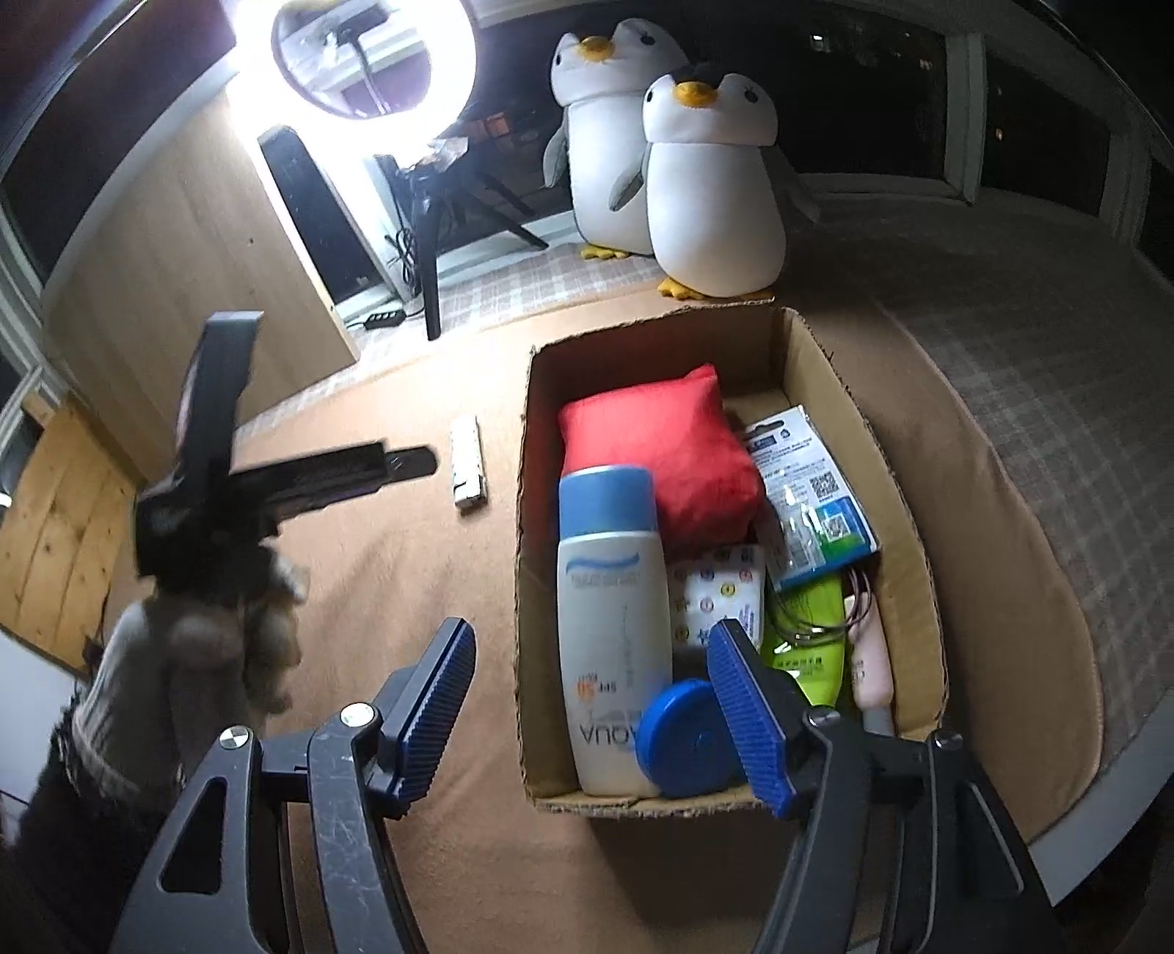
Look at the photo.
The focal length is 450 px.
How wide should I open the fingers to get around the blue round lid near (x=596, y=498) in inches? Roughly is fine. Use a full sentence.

The physical width of the blue round lid near (x=596, y=498) comes out to 1 inch.

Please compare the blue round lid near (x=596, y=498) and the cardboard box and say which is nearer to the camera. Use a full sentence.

The blue round lid near (x=596, y=498) and the cardboard box differ in depth, and the closer of them is the blue round lid.

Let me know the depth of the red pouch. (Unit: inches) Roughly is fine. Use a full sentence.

The camera sees the red pouch at a depth of 9 inches.

